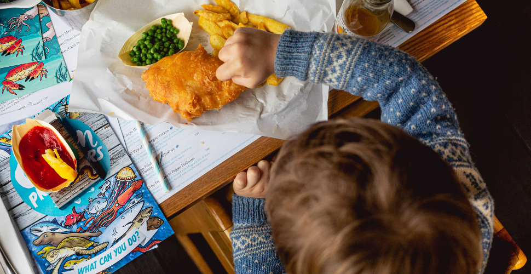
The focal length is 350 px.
Give me the width of the battered fish fillet, please.
A) 184 millimeters
B) 101 millimeters
C) 55 millimeters
Answer: B
Tell me the width of the french fry near (267, 23) in the real world.
A) 126 millimeters
B) 16 millimeters
C) 64 millimeters
D) 32 millimeters
Answer: B
Farther one, the battered fish fillet or the sweater cuff near (294, 53)?
A) the sweater cuff
B) the battered fish fillet
Answer: B
